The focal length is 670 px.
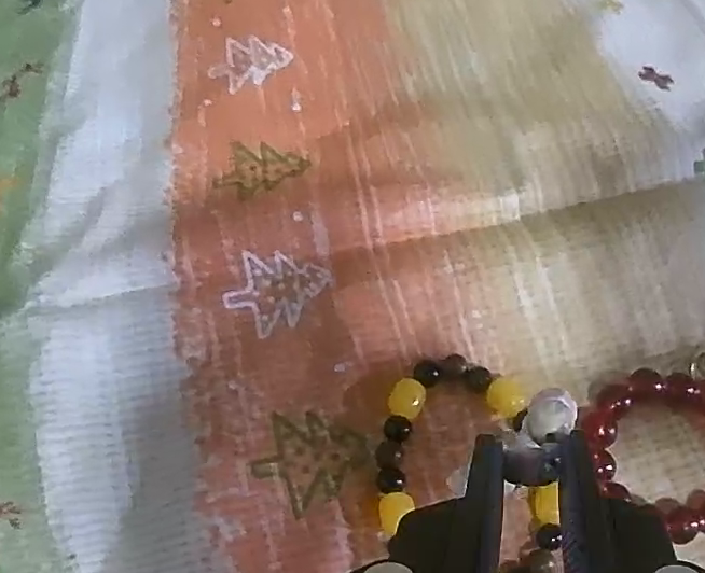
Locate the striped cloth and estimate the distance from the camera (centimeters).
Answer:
(411, 124), 28.7 centimeters

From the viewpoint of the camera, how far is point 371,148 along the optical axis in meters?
0.283

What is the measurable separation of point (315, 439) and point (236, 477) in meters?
0.031

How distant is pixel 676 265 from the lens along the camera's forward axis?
238 mm

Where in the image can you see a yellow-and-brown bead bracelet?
(411, 447)

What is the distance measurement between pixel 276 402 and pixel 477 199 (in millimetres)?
113

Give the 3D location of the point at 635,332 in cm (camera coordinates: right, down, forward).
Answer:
(10.4, 1.7, 23.0)

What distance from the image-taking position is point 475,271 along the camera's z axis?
24.9cm

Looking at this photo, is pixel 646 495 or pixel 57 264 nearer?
pixel 646 495

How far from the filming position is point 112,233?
0.901 ft

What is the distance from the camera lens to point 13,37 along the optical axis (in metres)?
0.358

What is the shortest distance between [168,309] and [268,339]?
0.044 m

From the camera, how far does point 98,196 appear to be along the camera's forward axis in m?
0.287

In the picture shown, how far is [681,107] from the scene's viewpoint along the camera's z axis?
27.4cm

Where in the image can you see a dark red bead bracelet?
(680, 463)

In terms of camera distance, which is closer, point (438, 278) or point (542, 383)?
point (542, 383)

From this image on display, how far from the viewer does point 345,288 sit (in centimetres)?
25.2

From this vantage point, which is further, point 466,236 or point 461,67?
point 461,67

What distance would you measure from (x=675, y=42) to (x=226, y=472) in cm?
29.3

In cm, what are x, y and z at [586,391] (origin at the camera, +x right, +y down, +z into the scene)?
(8.2, 3.8, 22.2)
